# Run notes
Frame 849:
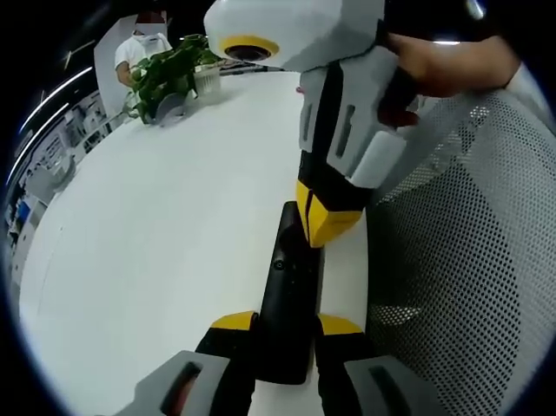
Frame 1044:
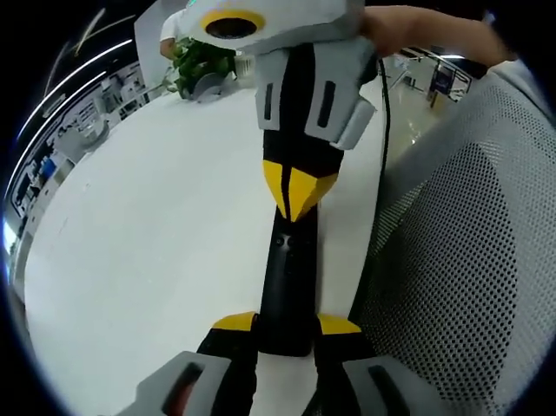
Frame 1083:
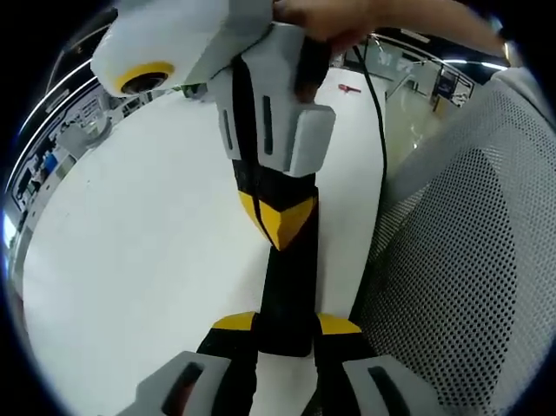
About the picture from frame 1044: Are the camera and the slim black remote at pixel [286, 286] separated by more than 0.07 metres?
yes
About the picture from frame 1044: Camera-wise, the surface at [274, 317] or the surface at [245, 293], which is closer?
the surface at [274, 317]
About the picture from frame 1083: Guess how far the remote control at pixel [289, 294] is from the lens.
0.12 metres
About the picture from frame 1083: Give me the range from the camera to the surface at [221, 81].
0.08 metres
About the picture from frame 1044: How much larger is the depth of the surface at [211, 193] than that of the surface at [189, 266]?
0.05 metres
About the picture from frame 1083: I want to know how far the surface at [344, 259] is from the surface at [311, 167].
0.10 metres
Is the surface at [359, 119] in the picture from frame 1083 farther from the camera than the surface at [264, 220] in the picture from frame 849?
yes
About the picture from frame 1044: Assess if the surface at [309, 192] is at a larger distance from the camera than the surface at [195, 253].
no
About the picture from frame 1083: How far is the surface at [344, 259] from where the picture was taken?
0.15 metres
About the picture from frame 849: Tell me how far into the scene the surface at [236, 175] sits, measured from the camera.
0.22 metres
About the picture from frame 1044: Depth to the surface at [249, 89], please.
0.45 metres
